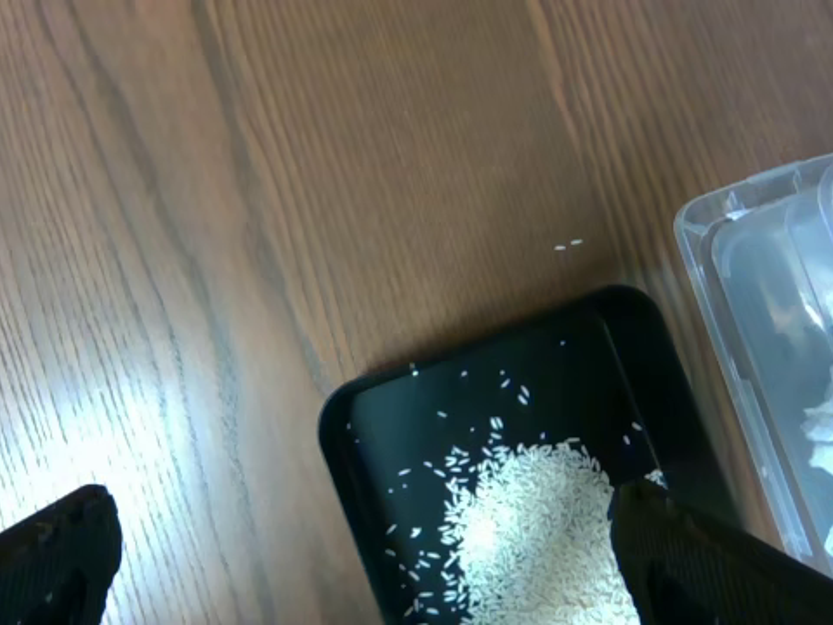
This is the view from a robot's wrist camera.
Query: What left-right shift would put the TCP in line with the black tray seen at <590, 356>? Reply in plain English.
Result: To be in line with the black tray seen at <590, 356>, the fingertips should slide 0.131m to the right.
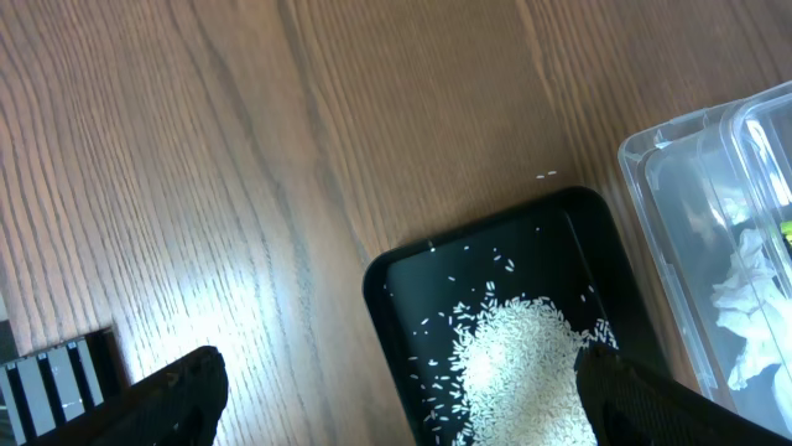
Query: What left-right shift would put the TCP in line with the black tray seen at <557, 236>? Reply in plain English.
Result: To be in line with the black tray seen at <557, 236>, the fingertips should slide 0.128m to the right.
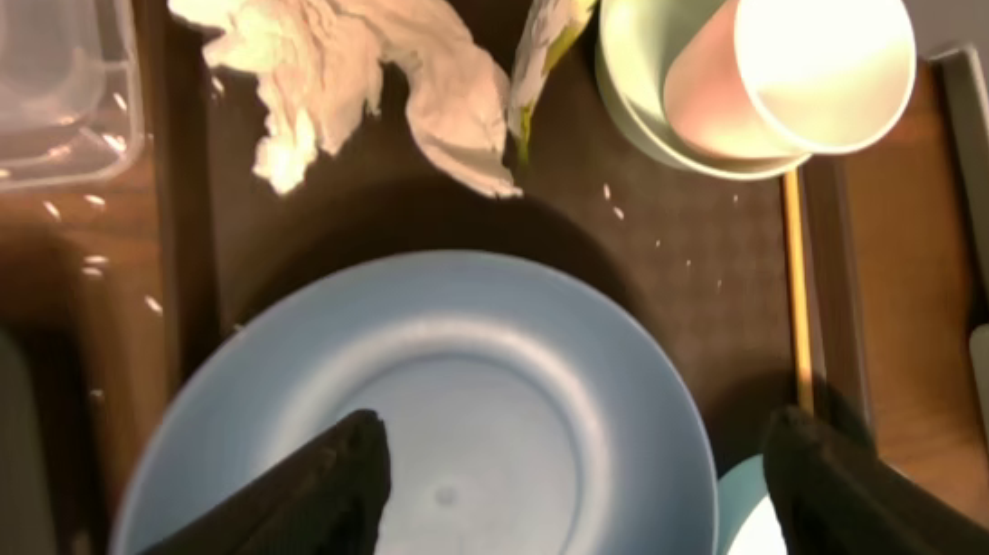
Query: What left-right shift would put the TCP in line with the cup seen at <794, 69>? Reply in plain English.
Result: To be in line with the cup seen at <794, 69>, the fingertips should slide 0.090m to the right.
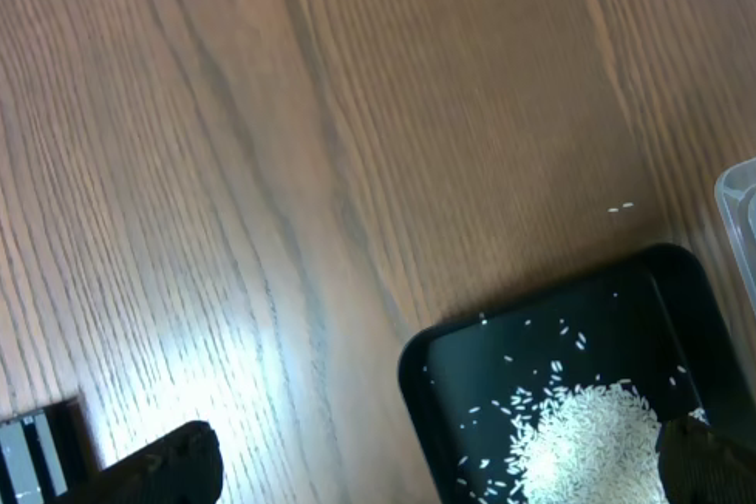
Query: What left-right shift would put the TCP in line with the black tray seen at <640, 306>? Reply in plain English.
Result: To be in line with the black tray seen at <640, 306>, the fingertips should slide 0.132m to the right.
